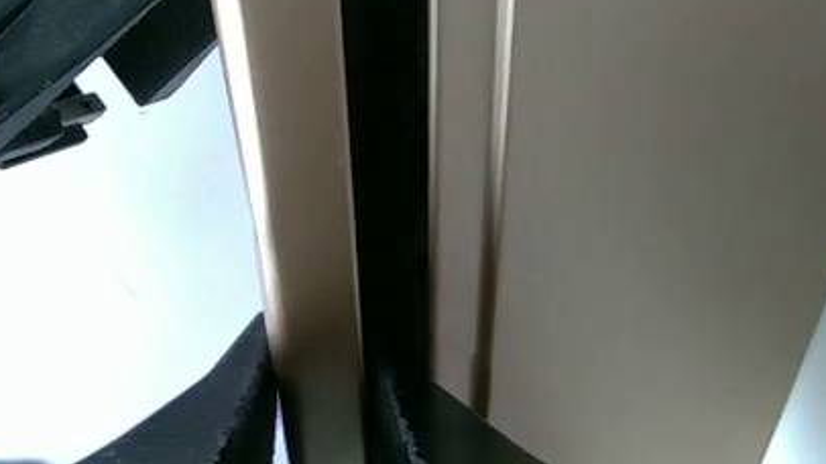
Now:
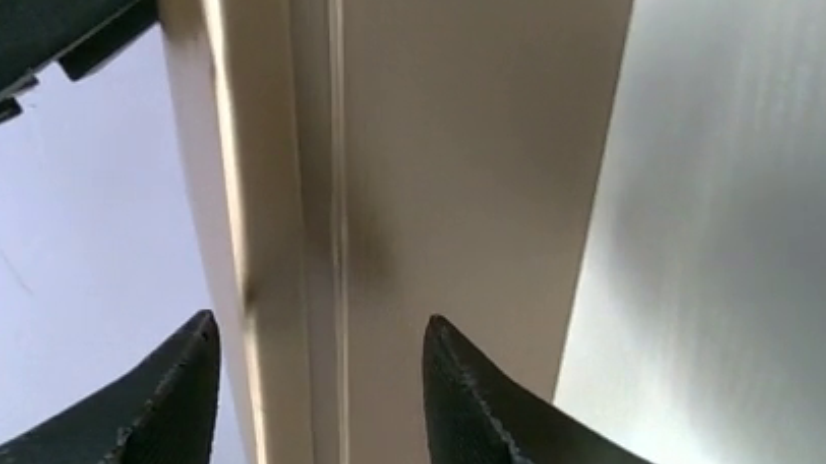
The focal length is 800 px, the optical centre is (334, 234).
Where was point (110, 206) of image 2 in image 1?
[218, 221]
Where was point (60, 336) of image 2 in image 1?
[165, 347]
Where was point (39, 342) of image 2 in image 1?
[145, 353]
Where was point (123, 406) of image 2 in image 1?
on the gripper
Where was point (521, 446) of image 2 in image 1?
on the gripper
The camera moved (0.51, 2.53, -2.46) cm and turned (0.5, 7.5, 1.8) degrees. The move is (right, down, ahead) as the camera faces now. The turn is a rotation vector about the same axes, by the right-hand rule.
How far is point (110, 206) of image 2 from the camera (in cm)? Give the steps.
Same point in image 1: (218, 221)
Lens distortion: small
Corrected for the turn = (218, 221) rotated by (-0.5, -7.5, -1.8) degrees = (108, 233)
Shift in y = 233 − 206 = 27 px
Pixels from centre = 233 − 234 = -1 px
Depth = (focal length × move down − pixels from centre × move ahead) ÷ shift = (800 × 2.53 − (-1) × (-2.46)) ÷ 27 = (2024 − 2.46) ÷ 27 = 2021.54 ÷ 27 = 74.9 cm
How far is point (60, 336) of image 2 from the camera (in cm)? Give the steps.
Same point in image 1: (165, 347)
Lens distortion: small
Corrected for the turn = (165, 347) rotated by (-0.5, -7.5, -1.8) degrees = (55, 366)
Shift in y = 366 − 336 = 30 px
Pixels from centre = 366 − 234 = 132 px
Depth = (focal length × move down − pixels from centre × move ahead) ÷ shift = (800 × 2.53 − 132 × (-2.46)) ÷ 30 = (2024 − (-324.72)) ÷ 30 = 2348.72 ÷ 30 = 78.3 cm
